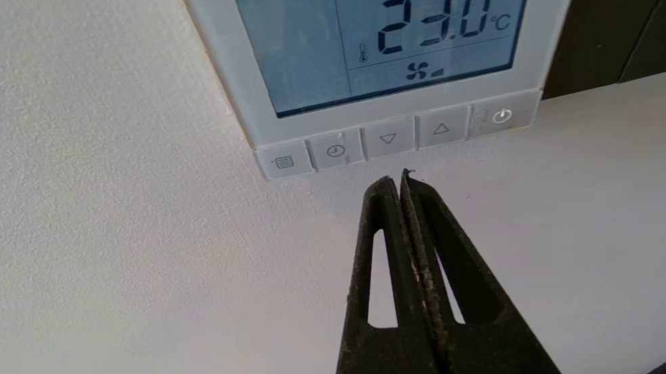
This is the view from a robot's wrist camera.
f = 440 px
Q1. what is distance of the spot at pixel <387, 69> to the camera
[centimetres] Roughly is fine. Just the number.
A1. 11

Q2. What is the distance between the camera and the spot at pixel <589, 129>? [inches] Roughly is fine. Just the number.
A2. 7

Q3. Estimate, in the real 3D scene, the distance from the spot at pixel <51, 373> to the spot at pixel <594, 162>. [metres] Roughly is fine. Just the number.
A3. 0.34

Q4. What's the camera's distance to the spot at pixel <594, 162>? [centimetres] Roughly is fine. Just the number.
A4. 20

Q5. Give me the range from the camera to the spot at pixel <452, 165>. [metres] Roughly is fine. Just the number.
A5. 0.18

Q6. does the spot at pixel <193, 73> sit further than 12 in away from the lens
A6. No.

